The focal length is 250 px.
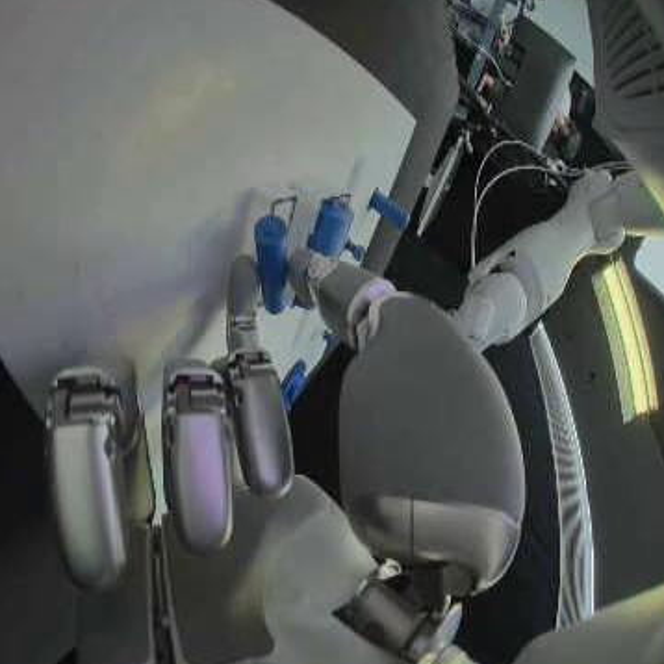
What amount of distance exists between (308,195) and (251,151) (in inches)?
2.41

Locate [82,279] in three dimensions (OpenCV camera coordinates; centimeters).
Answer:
(-7.6, -1.4, 5.1)

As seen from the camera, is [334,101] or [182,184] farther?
[334,101]

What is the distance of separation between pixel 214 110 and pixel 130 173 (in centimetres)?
3.4

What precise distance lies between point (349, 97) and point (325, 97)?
0.03 m

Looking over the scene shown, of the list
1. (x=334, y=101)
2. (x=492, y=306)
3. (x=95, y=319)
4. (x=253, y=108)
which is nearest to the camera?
(x=95, y=319)

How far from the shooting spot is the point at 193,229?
0.09 m

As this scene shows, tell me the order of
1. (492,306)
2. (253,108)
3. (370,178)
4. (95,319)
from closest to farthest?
(95,319) < (253,108) < (370,178) < (492,306)

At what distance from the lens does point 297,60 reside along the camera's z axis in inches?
3.33

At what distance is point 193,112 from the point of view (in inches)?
2.39

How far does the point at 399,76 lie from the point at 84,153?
0.785ft

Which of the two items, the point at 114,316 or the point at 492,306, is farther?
the point at 492,306

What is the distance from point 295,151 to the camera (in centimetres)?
11.7

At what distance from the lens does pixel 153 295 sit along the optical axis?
0.08 meters

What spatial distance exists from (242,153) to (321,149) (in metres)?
0.07

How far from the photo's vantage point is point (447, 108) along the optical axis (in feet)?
1.43

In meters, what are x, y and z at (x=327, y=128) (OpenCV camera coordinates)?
(0.001, -0.097, 0.131)

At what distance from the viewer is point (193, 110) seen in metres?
0.06

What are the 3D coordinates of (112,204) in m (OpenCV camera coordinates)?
(-0.064, -0.031, 0.051)

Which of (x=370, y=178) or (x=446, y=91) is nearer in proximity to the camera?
(x=370, y=178)

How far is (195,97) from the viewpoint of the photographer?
2.29 inches

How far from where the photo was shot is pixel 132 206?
0.190ft

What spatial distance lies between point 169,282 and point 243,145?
2.19 inches
